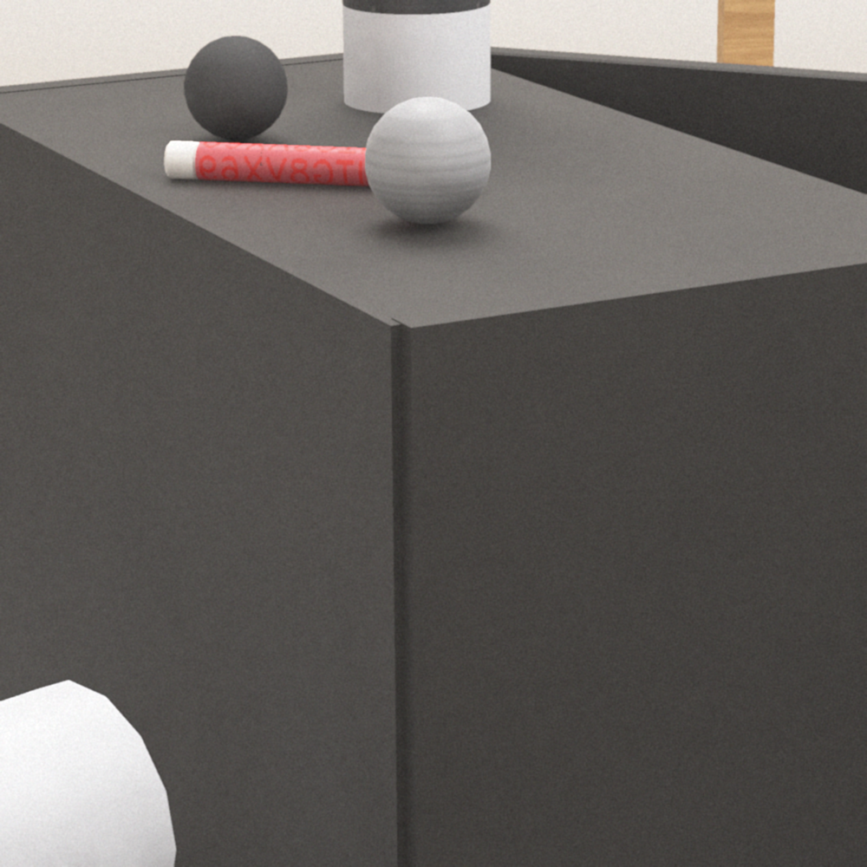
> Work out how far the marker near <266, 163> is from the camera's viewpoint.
1088 mm
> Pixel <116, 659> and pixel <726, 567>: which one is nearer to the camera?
pixel <726, 567>
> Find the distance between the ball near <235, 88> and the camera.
1144 mm
